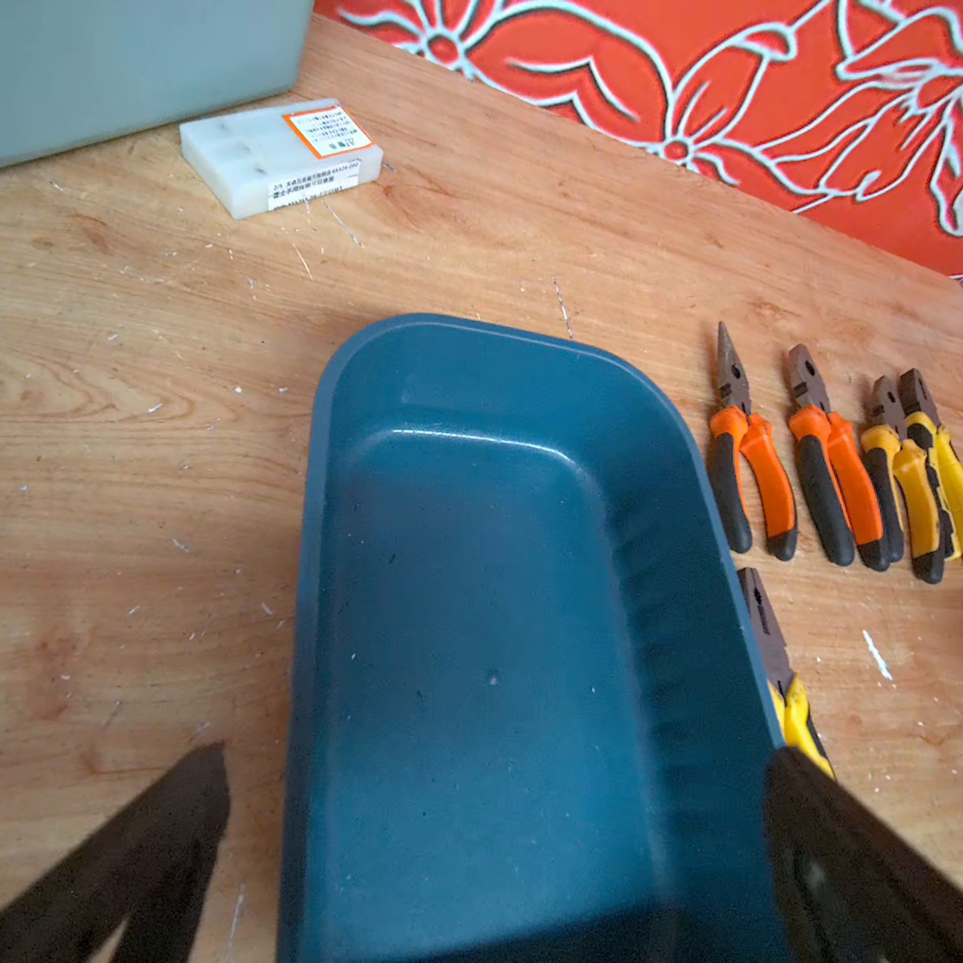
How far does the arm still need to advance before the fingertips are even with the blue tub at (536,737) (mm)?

The blue tub at (536,737) is 88 mm ahead.

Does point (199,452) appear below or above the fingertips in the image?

In the image, point (199,452) is above the fingertips.

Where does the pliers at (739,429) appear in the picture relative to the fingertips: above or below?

The pliers at (739,429) appears above the fingertips in the picture.

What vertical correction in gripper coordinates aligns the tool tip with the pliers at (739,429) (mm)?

For the arm to point straight at the pliers at (739,429), its up/down shift in the tool frame is 44 mm down.

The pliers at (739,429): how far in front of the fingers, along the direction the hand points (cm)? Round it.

About 25 cm along the axis.

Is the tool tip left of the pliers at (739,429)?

yes

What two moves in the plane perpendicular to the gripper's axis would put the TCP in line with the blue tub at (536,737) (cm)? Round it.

It's 2 cm to the right and 10 cm down.

